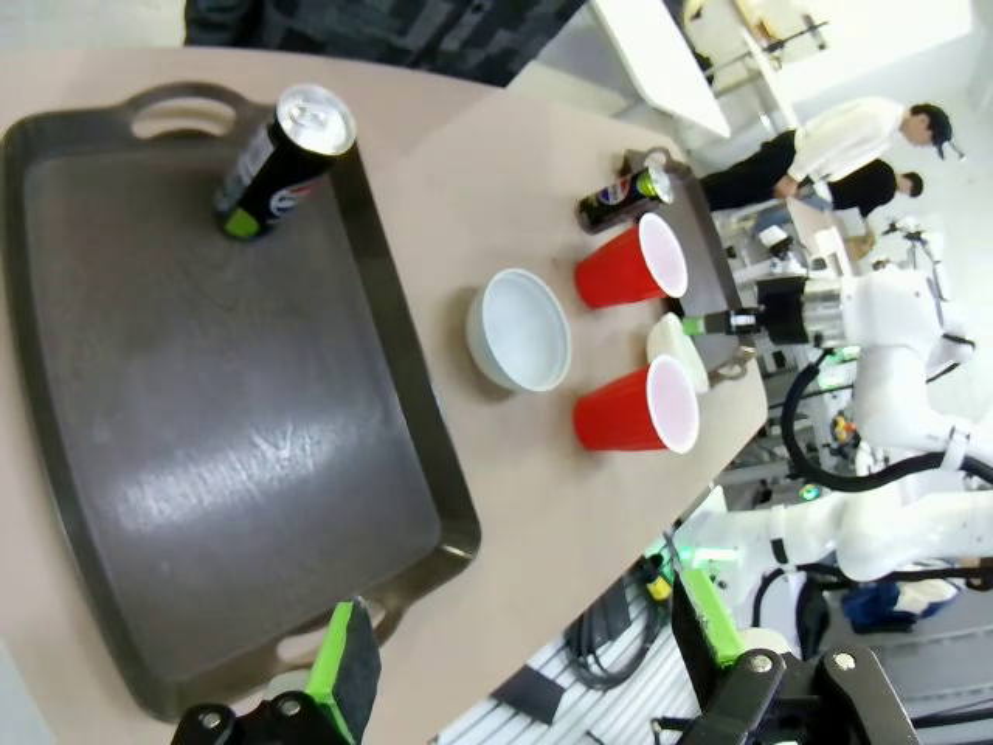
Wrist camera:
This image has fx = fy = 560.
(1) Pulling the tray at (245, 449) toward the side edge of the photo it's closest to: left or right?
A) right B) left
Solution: B
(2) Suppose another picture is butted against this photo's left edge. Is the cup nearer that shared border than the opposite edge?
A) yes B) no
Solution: B
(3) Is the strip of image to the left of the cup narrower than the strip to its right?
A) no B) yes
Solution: A
